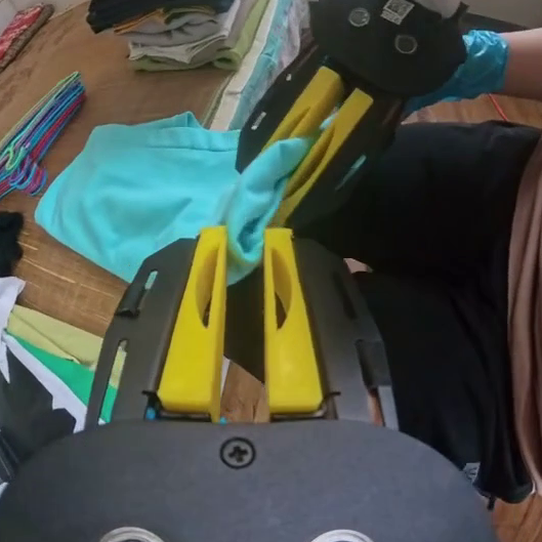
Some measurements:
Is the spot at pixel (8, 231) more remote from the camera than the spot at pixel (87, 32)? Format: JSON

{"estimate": false}

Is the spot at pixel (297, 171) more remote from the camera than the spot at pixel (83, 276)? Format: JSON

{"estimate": false}

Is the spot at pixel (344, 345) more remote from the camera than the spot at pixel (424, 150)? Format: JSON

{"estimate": false}

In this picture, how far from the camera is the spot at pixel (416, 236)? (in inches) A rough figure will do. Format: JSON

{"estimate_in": 11}

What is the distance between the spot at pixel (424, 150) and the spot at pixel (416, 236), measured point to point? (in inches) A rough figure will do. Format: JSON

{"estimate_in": 4}

